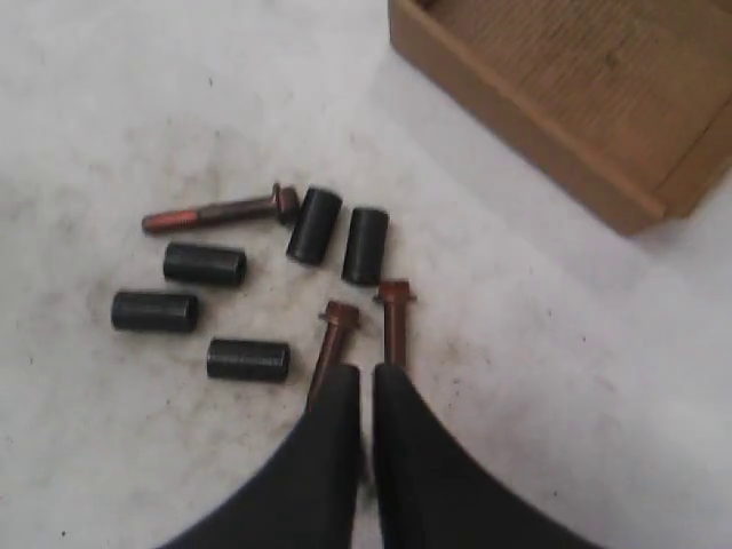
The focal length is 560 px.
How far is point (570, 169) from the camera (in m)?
0.25
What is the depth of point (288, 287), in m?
0.27
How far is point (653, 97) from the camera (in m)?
0.28
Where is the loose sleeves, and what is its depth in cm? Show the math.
Position in the image: (204, 263)
Endpoints: (163, 260), (246, 269)
Span in the image = sqrt((246 - 163)^2 + (269 - 260)^2) = 83 px
Real span: about 3.6 cm
Distance from the camera = focal length * real span / span in the image = 560 * 3.6 / 83 = 24.3 cm
